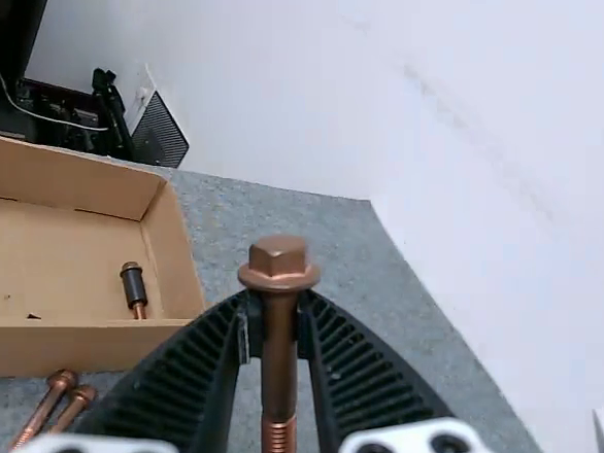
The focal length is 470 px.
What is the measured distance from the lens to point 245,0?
101.4cm

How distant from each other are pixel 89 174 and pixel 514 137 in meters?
0.522

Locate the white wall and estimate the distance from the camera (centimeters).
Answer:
(491,83), 64.6 centimeters

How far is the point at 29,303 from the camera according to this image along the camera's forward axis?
39.7 centimetres

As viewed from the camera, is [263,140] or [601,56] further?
[263,140]

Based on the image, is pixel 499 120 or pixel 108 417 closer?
pixel 108 417

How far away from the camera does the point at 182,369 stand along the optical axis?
0.096m

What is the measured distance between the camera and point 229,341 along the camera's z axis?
109 millimetres

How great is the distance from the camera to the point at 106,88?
1.440m

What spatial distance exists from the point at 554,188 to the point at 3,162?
0.611 metres

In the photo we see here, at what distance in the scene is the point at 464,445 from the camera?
0.076 metres

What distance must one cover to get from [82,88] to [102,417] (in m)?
1.580

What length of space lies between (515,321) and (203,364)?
2.052 ft

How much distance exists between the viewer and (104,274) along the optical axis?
45.5 centimetres

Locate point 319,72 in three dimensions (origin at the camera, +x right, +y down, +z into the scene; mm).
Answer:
(31, -284, 863)

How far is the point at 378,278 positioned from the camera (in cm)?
72.2

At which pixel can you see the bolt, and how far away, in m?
(279, 321), 0.127 m

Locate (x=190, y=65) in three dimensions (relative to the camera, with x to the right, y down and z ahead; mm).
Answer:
(-287, -414, 1196)

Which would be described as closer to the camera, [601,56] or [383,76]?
[601,56]
